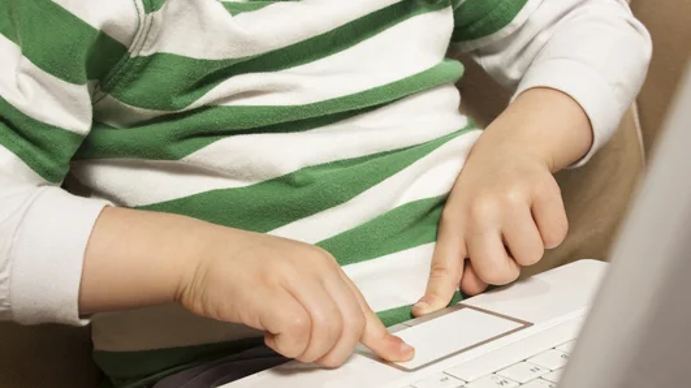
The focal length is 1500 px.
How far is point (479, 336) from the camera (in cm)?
68.3
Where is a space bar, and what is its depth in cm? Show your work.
Pixel: (517, 350)
Edge pixels: (448, 374), (582, 324)
Apparent span = sqrt((582 - 448)^2 + (374 - 324)^2) = 143 px
Physical span ≈ 6.3 cm
Distance from the camera = focal length * physical span / apparent span = 1500 * 6.3 / 143 = 66.1 cm
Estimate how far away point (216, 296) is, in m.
0.65
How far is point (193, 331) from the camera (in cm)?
75.6
